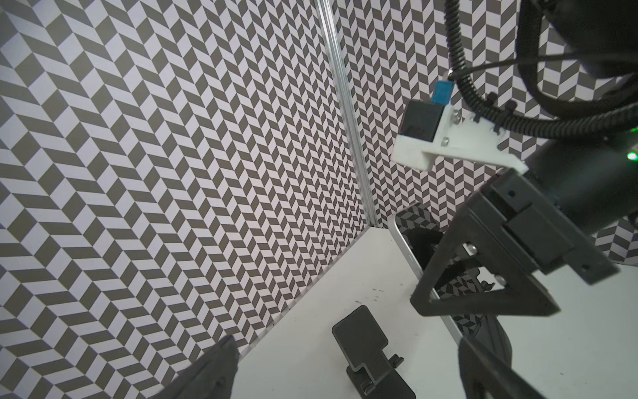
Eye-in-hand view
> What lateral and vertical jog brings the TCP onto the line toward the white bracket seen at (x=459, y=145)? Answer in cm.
right by 8.4 cm, then up by 5.8 cm
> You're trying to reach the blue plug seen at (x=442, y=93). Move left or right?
right
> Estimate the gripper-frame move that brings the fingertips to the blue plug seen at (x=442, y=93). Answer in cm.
right by 7.4 cm, then up by 8.8 cm, then forward by 11.5 cm
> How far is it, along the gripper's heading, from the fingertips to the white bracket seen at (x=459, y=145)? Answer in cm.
9.7 cm
